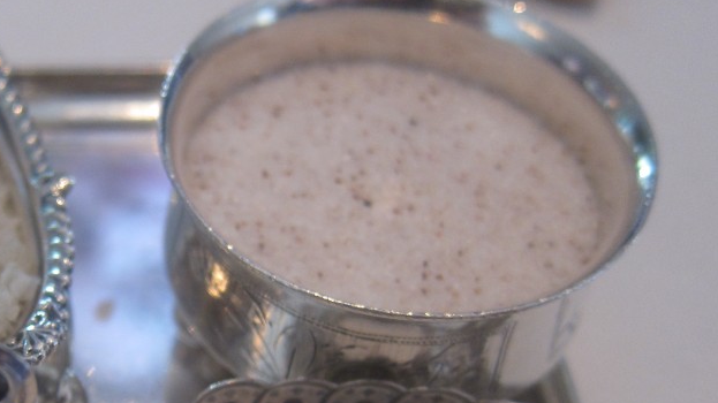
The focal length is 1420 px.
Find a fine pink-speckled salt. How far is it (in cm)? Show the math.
Position in the image: (393, 189)
Edges: (187, 146), (598, 232)
Size in pixels = sqrt((598 - 187)^2 + (232 - 146)^2) = 420 px
Real size: about 5.6 cm
Distance = focal length * real size / size in pixels = 1420 * 5.6 / 420 = 18.9 cm
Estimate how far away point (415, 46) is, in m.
0.205
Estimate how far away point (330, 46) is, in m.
0.206
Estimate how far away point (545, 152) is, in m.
0.197
